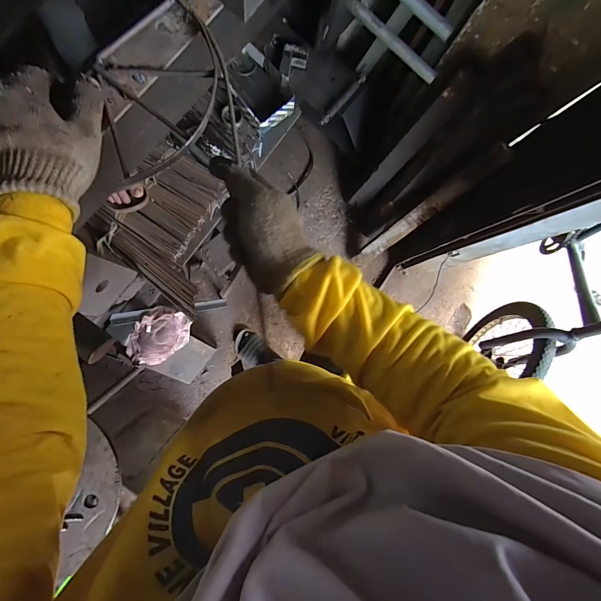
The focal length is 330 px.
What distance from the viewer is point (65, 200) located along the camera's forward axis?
27.4cm

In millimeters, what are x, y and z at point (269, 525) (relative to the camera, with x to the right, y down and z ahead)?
(-17, 121, 177)

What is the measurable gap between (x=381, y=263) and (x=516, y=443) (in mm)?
1161

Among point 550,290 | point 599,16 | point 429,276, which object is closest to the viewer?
point 599,16

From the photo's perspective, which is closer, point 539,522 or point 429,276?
point 539,522

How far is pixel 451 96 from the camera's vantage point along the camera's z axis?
2.799 feet

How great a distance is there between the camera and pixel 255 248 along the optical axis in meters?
0.293

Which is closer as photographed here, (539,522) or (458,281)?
(539,522)

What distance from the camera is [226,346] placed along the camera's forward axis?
128.9cm

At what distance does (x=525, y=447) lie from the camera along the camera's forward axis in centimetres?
22.2

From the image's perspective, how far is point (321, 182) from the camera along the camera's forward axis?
1.335m

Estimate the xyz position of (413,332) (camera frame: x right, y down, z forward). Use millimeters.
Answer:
(103, 29, 299)

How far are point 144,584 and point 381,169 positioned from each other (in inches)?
46.16

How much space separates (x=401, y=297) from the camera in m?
1.417

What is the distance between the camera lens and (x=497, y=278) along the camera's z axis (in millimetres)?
1398

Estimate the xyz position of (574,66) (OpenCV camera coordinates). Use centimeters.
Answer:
(60.4, -51.6, 72.4)

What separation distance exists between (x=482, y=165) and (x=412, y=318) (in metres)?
0.796

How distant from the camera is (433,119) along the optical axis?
3.012 feet

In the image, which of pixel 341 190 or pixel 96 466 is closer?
pixel 96 466

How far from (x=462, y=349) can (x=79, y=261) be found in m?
0.352

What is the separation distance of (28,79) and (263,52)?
0.818 metres

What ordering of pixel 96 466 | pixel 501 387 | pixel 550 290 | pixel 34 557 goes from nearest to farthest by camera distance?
pixel 34 557, pixel 501 387, pixel 96 466, pixel 550 290

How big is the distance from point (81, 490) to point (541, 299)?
1.420 metres
